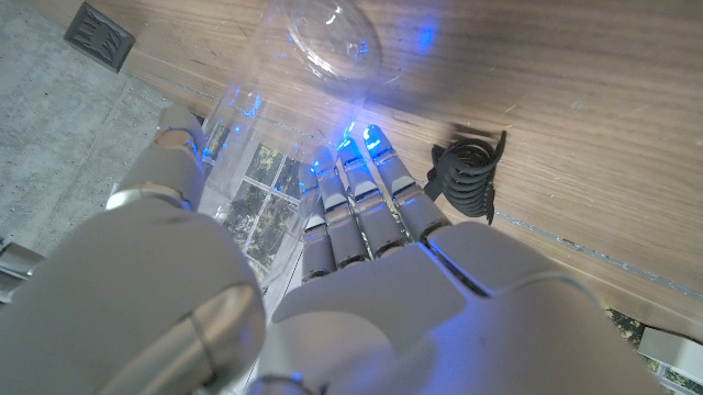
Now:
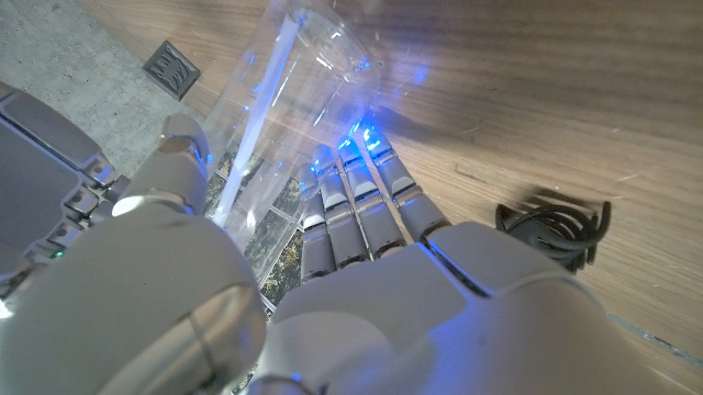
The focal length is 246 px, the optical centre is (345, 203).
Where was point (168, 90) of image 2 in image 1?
[101, 61]
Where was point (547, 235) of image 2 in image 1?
[459, 164]
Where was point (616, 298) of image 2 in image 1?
[532, 212]
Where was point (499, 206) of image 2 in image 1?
[434, 147]
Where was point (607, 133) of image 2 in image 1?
[488, 71]
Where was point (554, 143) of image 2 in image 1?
[456, 84]
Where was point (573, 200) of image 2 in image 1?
[482, 132]
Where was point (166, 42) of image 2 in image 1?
[85, 4]
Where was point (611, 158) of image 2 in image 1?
[496, 93]
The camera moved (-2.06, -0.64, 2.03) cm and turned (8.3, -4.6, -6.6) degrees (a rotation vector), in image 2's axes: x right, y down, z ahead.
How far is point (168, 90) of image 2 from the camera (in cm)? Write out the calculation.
In image 1: (101, 61)
Lens distortion: small, but non-square pixels can throw off triangulation
Depth ≈ 36.0 cm
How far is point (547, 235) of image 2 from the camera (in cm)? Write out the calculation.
In image 1: (459, 164)
Lens distortion: small
Corrected for the turn = (459, 164) rotated by (-8.3, 4.6, 6.6) degrees = (485, 214)
Disparity in x = 485 − 547 = -62 px
Pixels from centre = 485 − 345 = 140 px
Depth = (focal length × move right − pixels from centre × move ahead) / disparity = (246 × (-2.06) − 140 × 2.03) / (-62) = (-506.76 − 284.2) / (-62) = -790.96 / (-62) = 12.8 cm
